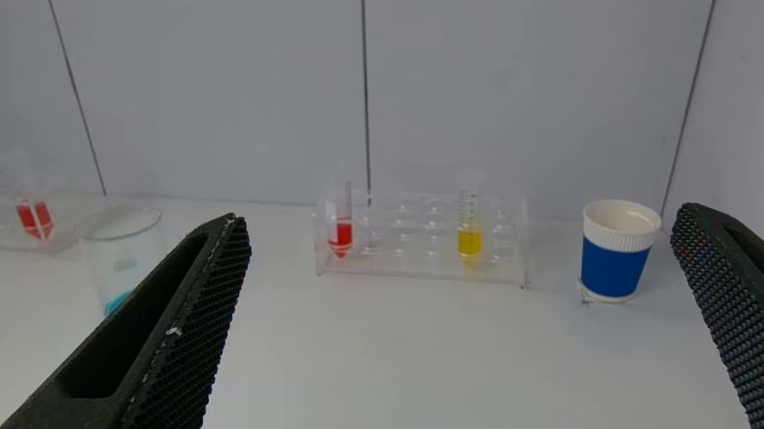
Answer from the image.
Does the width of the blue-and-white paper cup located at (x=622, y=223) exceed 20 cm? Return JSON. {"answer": false}
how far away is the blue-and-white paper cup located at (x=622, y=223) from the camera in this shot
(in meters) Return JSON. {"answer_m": 0.591}
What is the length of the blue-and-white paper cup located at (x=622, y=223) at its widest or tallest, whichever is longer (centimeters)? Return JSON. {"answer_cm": 10.9}
